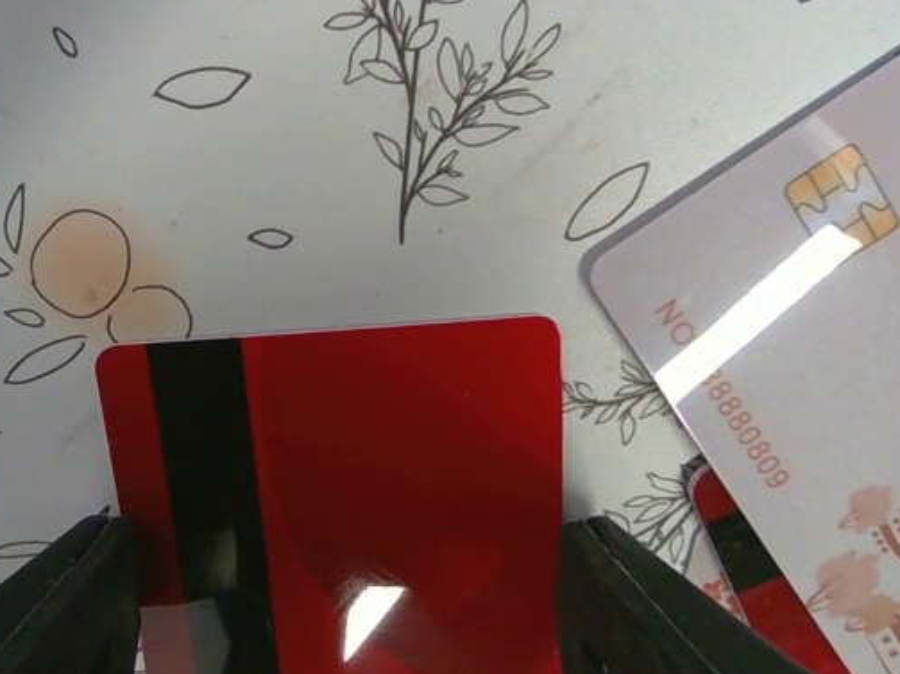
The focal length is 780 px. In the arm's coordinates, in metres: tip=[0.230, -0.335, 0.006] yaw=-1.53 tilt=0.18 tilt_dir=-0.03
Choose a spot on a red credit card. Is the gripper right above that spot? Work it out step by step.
Red credit card: at (777, 617)
Spot straight below the gripper: (351, 559)
Error right in the image ≈ 0.054 m
Error up in the image ≈ -0.009 m
Image right, in the arm's axes = (cos(yaw), sin(yaw)) = (cos(-1.53), sin(-1.53)) = (0.041, -0.999)
Image up, in the arm's axes = (-sin(yaw), cos(yaw)) = (0.999, 0.041)
Move = error right × image right + error up × image up = 0.054 × (0.041, -0.999) + (-0.009) × (0.999, 0.041) = (-0.007, -0.054) m
Goal = tip + move = (0.230, -0.335) + (-0.007, -0.054) = (0.223, -0.389) m
Distance to move = √((-0.007)² + (-0.054)²) = 0.054 m
Lined up (within 0.02 m)? 0.054 ≥ 0.02, so no
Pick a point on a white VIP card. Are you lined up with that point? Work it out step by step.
White VIP card: at (841, 295)
Spot straight below the gripper: (351, 559)
Error right in the image ≈ 0.055 m
Error up in the image ≈ 0.033 m
Image right, in the arm's axes = (cos(yaw), sin(yaw)) = (cos(-1.53), sin(-1.53)) = (0.041, -0.999)
Image up, in the arm's axes = (-sin(yaw), cos(yaw)) = (0.999, 0.041)
Move = error right × image right + error up × image up = 0.055 × (0.041, -0.999) + 0.033 × (0.999, 0.041) = (0.035, -0.054) m
Goal = tip + move = (0.230, -0.335) + (0.035, -0.054) = (0.265, -0.389) m
Distance to move = √(0.035² + (-0.054)²) = 0.064 m
Lined up (within 0.02 m)? 0.064 ≥ 0.02, so no
